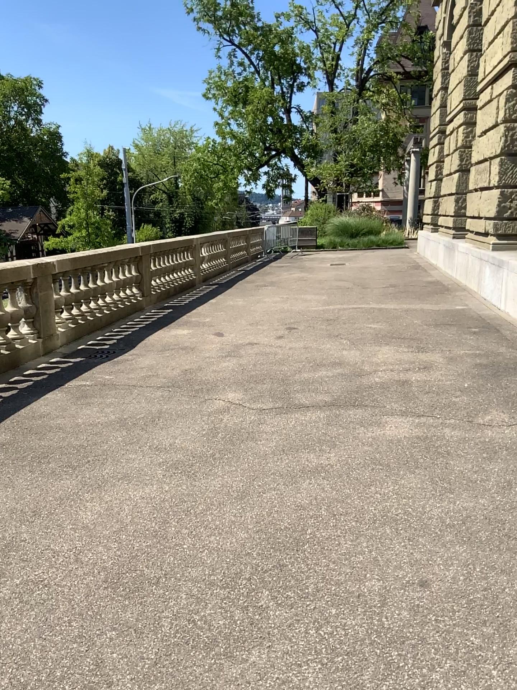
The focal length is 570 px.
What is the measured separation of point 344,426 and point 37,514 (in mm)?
2051

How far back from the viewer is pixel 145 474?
3.35 meters

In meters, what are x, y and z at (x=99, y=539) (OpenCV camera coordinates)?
(-0.74, 0.95, 2.70)

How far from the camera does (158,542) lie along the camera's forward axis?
8.73ft

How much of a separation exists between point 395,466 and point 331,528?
812 millimetres

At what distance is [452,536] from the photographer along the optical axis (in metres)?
2.65

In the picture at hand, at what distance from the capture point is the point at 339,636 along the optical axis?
2.03 m

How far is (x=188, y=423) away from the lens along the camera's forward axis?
13.6 ft

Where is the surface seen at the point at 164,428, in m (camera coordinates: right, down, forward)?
(-0.66, 0.65, 4.07)

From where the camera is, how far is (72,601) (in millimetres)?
2258

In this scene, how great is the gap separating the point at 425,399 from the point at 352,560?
228 centimetres

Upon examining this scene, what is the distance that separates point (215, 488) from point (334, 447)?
34.7 inches

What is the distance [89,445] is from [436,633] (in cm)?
256

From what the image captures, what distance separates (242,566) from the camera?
2443 millimetres

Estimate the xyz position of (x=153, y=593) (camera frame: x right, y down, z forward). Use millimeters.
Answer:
(-416, 1023, 2295)

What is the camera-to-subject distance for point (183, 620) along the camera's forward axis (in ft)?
7.01

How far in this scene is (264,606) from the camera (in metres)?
2.19
